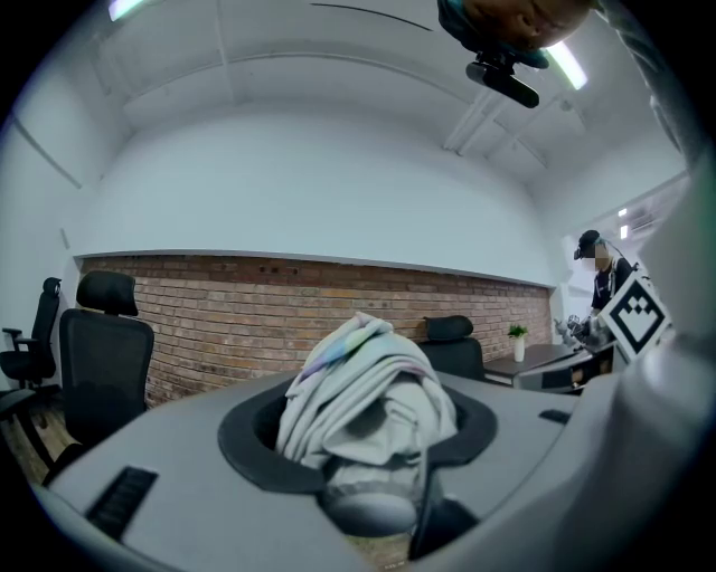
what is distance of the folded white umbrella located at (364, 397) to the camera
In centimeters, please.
It's roughly 6.8 cm from the lens.
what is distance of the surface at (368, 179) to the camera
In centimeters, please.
It's roughly 104.4 cm from the lens.
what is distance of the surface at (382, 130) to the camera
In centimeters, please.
It's roughly 122.5 cm from the lens.
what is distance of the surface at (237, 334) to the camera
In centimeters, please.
It's roughly 79.6 cm from the lens.
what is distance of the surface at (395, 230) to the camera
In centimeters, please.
It's roughly 100.0 cm from the lens.
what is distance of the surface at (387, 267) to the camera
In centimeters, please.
It's roughly 108.9 cm from the lens.
